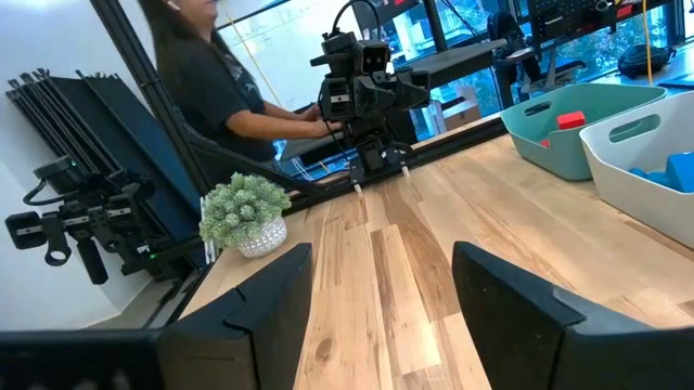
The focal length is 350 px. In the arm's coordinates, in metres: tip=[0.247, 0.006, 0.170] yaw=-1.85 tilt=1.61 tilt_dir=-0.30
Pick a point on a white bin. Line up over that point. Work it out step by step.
White bin: at (632, 141)
Where the gripper would land: below the picture
Offset right in the picture ≈ 0.291 m
Offset up in the picture ≈ 0.309 m
Picture right, in the arm's axes = (cos(yaw), sin(yaw)) = (cos(-1.85), sin(-1.85)) = (-0.276, -0.961)
Picture up, in the arm's axes = (-sin(yaw), cos(yaw)) = (0.961, -0.276)
Move = offset right · picture right + offset up · picture up = 0.291 · (-0.276, -0.961) + 0.309 · (0.961, -0.276) = (0.217, -0.365) m
Goal = tip + move = (0.247, 0.006) + (0.217, -0.365) = (0.464, -0.359) m
Distance to move = √(0.217² + (-0.365)²) = 0.425 m
Lined up to begin with (within 0.02 m)? 0.425 ≥ 0.02, so no
